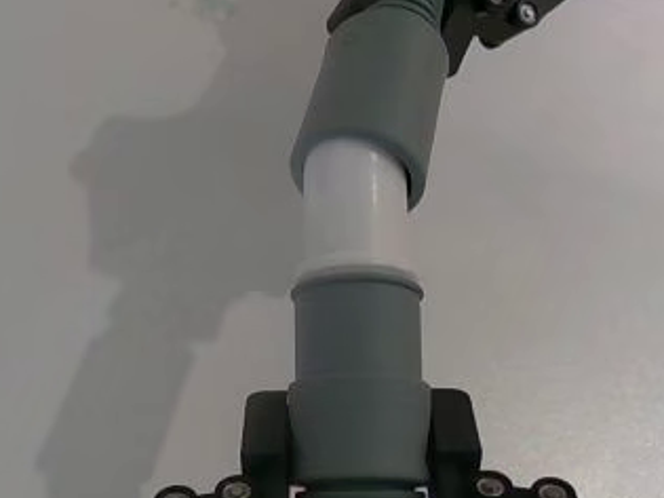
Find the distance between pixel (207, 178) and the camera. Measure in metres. Around 0.337 m.
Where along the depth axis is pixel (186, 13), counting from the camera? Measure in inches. Around 15.2 in.
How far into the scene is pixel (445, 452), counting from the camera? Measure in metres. Around 0.157 m.
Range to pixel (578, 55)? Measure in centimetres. Around 38.9 cm.
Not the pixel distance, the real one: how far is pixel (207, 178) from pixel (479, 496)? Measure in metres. Around 0.215 m.
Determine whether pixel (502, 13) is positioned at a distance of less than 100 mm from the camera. No.
